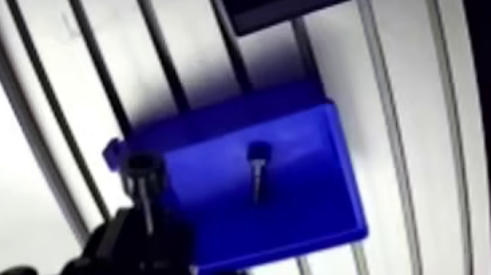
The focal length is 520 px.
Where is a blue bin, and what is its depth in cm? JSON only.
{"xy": [305, 218], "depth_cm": 37.4}
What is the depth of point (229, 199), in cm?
41.7
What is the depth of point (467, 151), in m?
0.388
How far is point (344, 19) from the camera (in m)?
0.348
